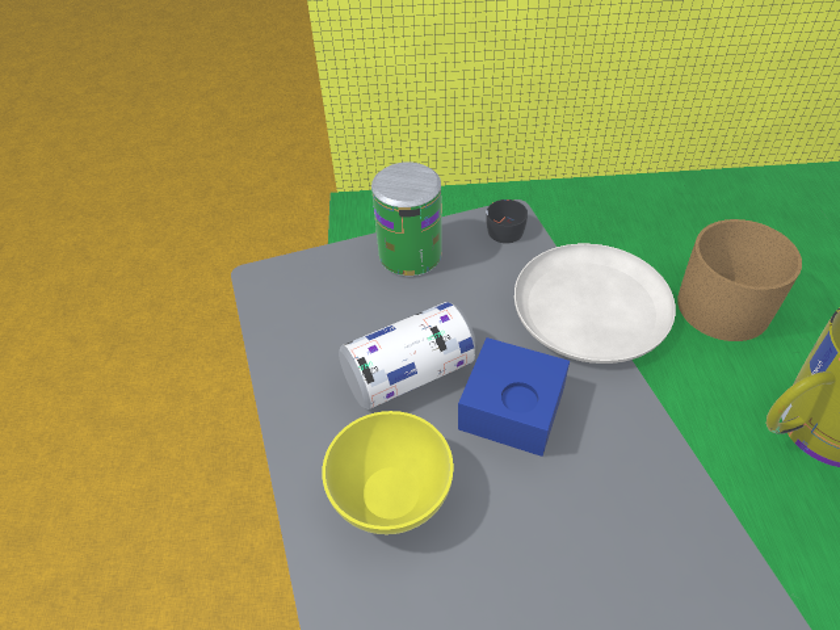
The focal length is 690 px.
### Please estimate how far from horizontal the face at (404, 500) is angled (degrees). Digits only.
0

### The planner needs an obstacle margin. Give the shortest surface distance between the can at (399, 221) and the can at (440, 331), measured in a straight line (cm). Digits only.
8.4

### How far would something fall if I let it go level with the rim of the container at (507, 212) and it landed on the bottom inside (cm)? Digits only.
2.5

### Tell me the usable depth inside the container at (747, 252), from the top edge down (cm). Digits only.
7.4

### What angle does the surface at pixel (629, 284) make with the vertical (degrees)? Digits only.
89

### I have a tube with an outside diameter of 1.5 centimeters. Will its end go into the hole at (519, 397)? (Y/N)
Y.

